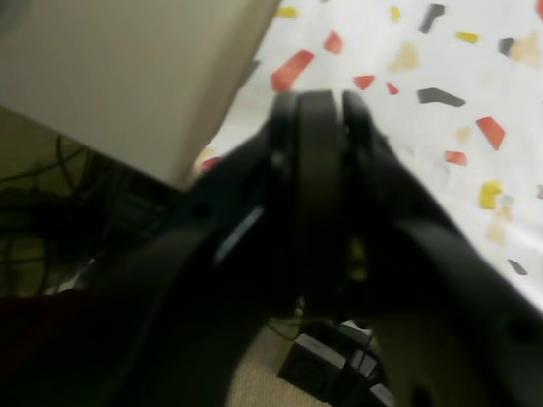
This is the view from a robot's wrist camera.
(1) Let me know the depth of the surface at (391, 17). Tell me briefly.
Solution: The scene depth at the surface at (391, 17) is 21.6 cm.
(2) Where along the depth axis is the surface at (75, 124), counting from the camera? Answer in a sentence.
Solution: The estimated depth of the surface at (75, 124) from the camera is 24.4 cm.
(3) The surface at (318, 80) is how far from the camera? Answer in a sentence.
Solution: The distance between the lens and the surface at (318, 80) is 21.8 cm.
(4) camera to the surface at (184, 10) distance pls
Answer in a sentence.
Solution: As far as I can tell, the surface at (184, 10) is 23.7 cm from the camera.
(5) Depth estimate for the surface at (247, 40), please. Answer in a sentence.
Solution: From the viewpoint of this photo, the surface at (247, 40) is 23.1 cm away.
